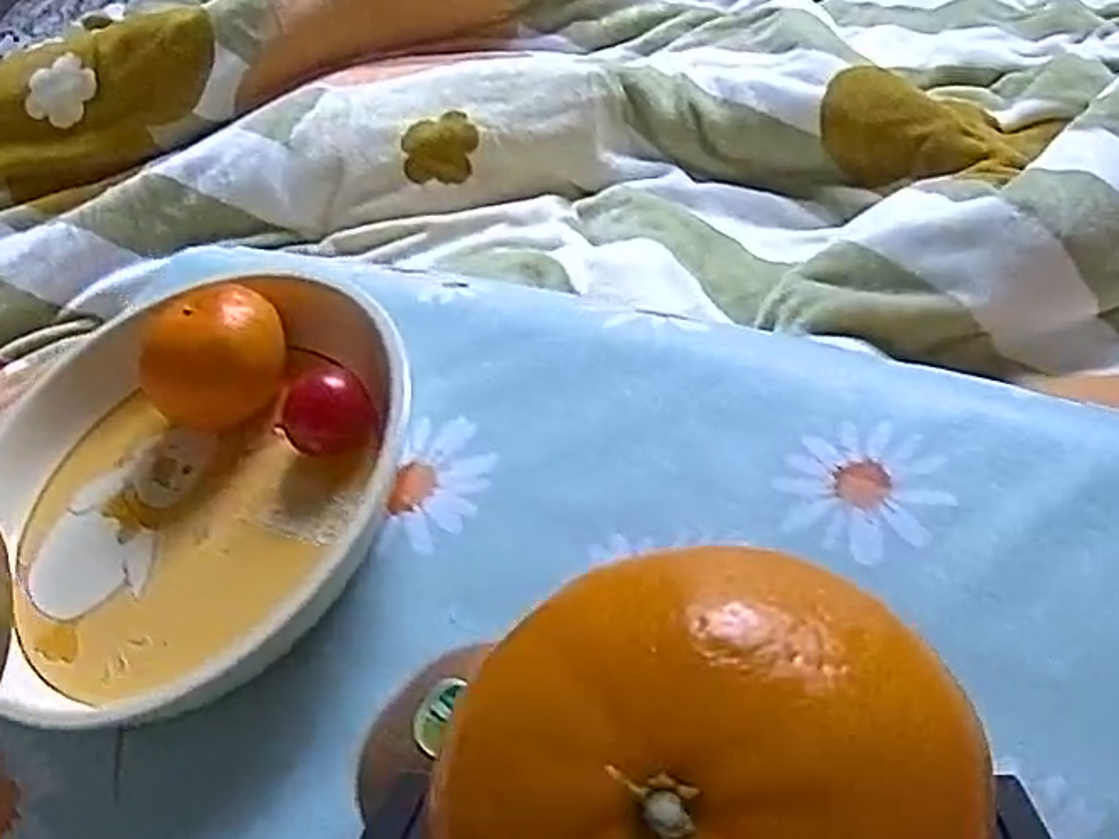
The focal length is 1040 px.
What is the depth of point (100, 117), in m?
0.812
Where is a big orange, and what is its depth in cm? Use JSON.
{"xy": [710, 819], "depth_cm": 8.3}
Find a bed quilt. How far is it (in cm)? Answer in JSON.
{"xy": [831, 83], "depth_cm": 69.4}
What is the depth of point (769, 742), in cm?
8.6
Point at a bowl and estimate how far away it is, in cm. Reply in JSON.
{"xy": [176, 561], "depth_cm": 33.6}
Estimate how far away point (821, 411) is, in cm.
34.4
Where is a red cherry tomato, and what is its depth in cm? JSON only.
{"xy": [326, 416], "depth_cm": 33.6}
